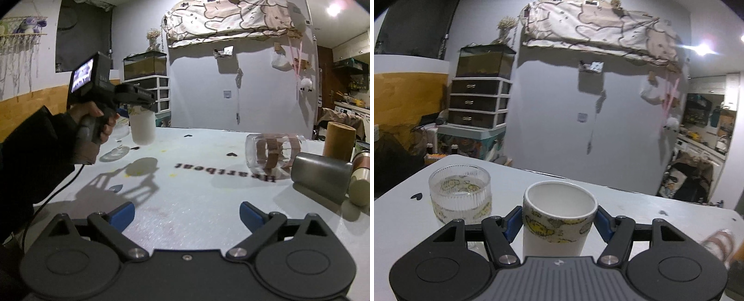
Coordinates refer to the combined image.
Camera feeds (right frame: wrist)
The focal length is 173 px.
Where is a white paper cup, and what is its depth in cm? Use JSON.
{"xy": [556, 229], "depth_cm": 11.0}
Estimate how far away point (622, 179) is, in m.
1.091
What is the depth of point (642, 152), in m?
1.007
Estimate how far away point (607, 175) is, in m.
1.092
